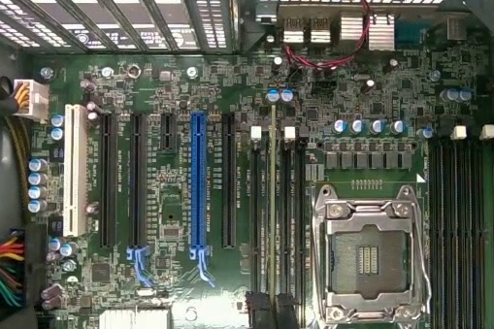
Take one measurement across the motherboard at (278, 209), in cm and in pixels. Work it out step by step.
Physical size ~ 31.9 cm
Opposite edges: (34, 214), (492, 206)
Apparent size = sqrt((492 - 34)**2 + (214 - 206)**2) = 458 px
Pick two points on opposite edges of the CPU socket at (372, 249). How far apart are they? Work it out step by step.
Physical size ~ 8.2 cm
Opposite edges: (372, 200), (372, 321)
Apparent size = 321 - 200 = 121 px
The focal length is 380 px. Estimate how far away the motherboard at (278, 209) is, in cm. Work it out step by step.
Distance from the camera = focal length * physical size / apparent size = 380 * 31.9 / 458 = 26.5 cm
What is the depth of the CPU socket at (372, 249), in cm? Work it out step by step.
Distance from the camera = focal length * physical size / apparent size = 380 * 8.2 / 121 = 25.8 cm
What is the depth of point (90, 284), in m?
0.26
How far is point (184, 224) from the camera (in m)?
0.26
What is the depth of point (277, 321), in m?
0.12
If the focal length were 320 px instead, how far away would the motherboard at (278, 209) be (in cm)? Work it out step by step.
Distance from the camera = focal length * physical size / apparent size = 320 * 31.9 / 458 = 22.3 cm
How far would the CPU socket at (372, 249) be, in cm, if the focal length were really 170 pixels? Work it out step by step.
Distance from the camera = focal length * physical size / apparent size = 170 * 8.2 / 121 = 11.5 cm
